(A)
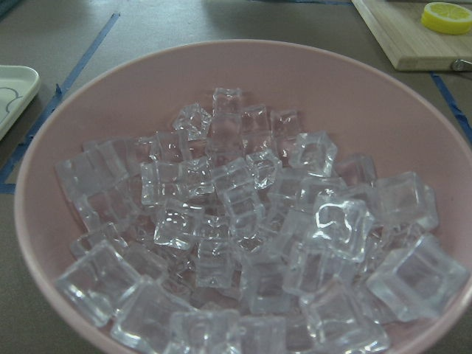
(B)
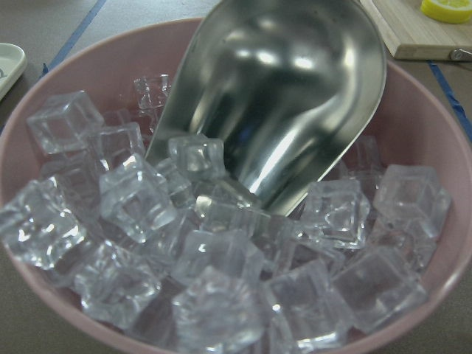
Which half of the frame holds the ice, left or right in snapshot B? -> left
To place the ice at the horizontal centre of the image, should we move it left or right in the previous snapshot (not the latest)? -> left
